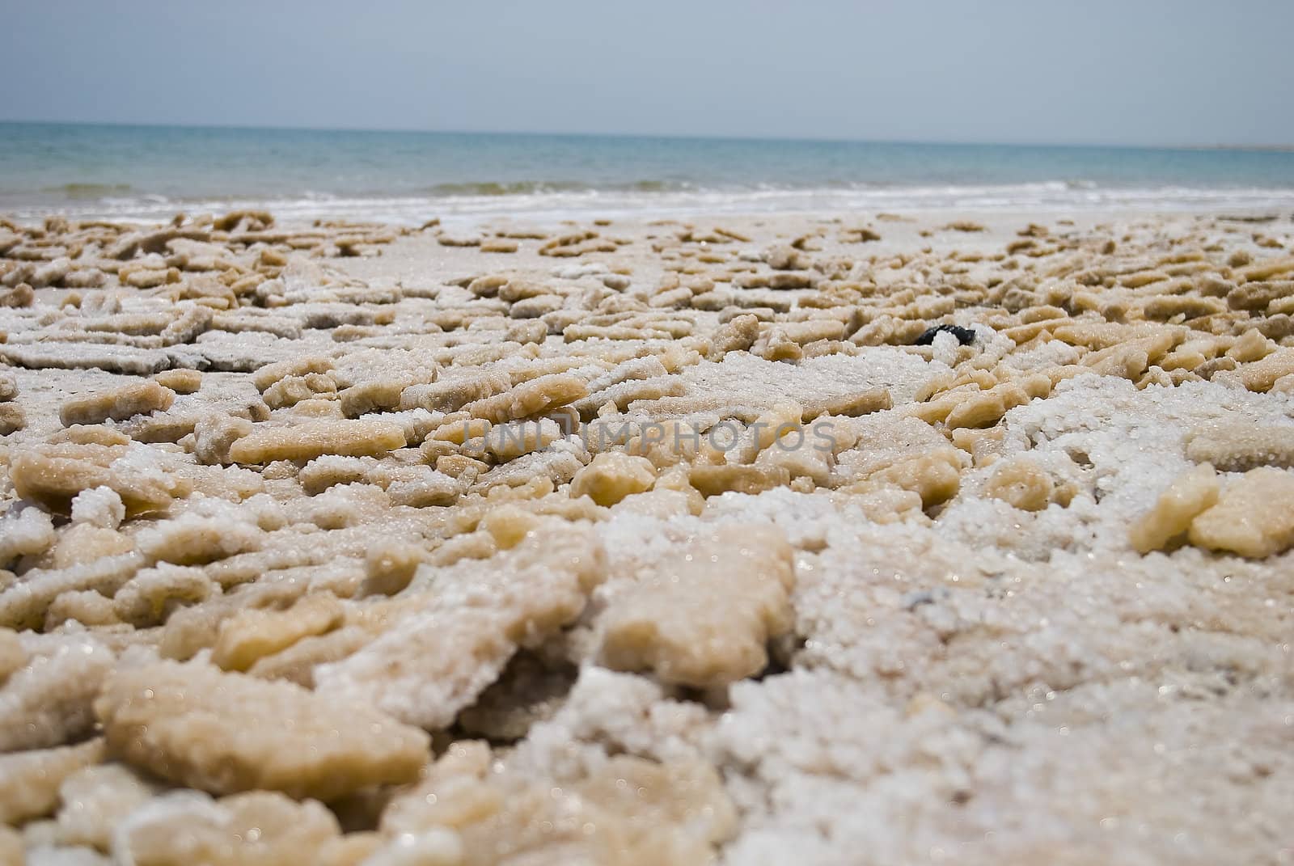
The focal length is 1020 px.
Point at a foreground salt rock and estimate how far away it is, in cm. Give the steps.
Position in the image: (250, 734)
Edge pixels: (95, 708), (424, 760)
Apparent span = √((424 - 95)² + (760 - 708)²) = 333 px
True span ≈ 12.0 cm
Depth = focal length × true span / apparent span = 1020 × 12.0 / 333 = 36.8 cm
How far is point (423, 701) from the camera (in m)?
0.397
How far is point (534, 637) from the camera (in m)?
0.428
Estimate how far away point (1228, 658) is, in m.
0.431
